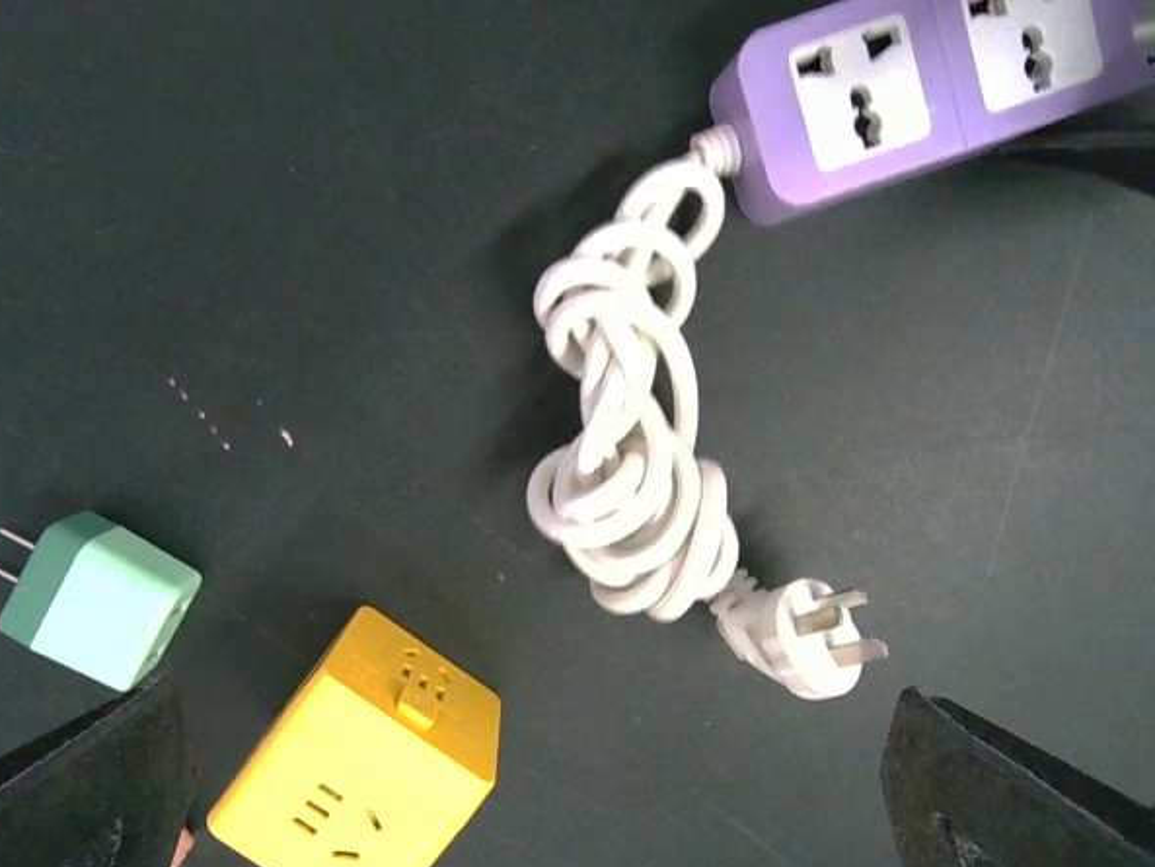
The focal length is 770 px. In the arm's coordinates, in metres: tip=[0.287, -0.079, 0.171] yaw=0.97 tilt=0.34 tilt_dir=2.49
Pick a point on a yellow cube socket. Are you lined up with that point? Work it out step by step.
Yellow cube socket: at (372, 768)
Where the gripper would land: (533, 534)
Offset right in the picture ≈ -0.044 m
Offset up in the picture ≈ -0.059 m
Picture right, in the arm's axes = (cos(yaw), sin(yaw)) = (cos(0.97), sin(0.97)) = (0.565, 0.825)
Picture up, in the arm's axes = (-sin(yaw), cos(yaw)) = (-0.825, 0.565)
Move = offset right × picture right + offset up × picture up = -0.044 × (0.565, 0.825) + (-0.059) × (-0.825, 0.565) = (0.024, -0.070) m
Goal = tip + move = (0.287, -0.079) + (0.024, -0.070) = (0.311, -0.149) m
Length of the move = √(0.024² + (-0.070)²) = 0.074 m
Lined up (within 0.02 m)? 0.074 ≥ 0.02, so no
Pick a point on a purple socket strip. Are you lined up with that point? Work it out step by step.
Purple socket strip: at (811, 156)
Where the gripper would land: (533, 534)
Offset right in the picture ≈ 0.078 m
Offset up in the picture ≈ 0.109 m
Picture right, in the arm's axes = (cos(yaw), sin(yaw)) = (cos(0.97), sin(0.97)) = (0.565, 0.825)
Picture up, in the arm's axes = (-sin(yaw), cos(yaw)) = (-0.825, 0.565)
Move = offset right × picture right + offset up × picture up = 0.078 × (0.565, 0.825) + 0.109 × (-0.825, 0.565) = (-0.046, 0.126) m
Goal = tip + move = (0.287, -0.079) + (-0.046, 0.126) = (0.241, 0.047) m
Length of the move = √((-0.046)² + 0.126²) = 0.134 m
Lined up (within 0.02 m)? 0.134 ≥ 0.02, so no
